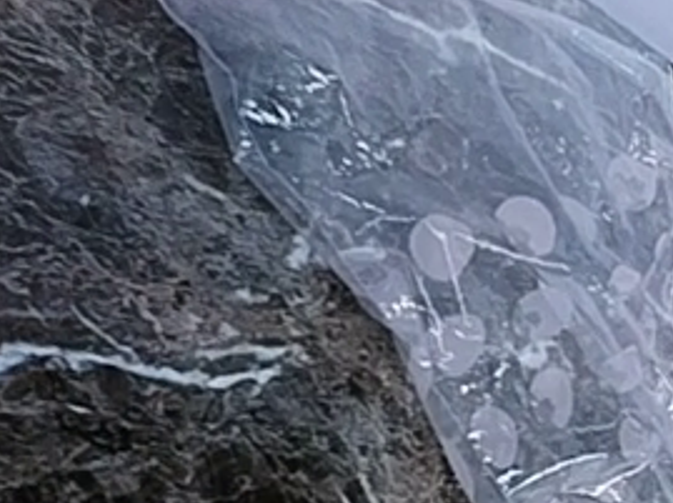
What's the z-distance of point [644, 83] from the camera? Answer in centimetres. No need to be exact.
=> 39 cm
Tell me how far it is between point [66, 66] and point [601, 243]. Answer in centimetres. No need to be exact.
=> 25 cm
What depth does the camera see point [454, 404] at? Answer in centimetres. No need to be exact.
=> 32 cm
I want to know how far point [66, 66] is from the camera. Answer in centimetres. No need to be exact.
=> 29 cm
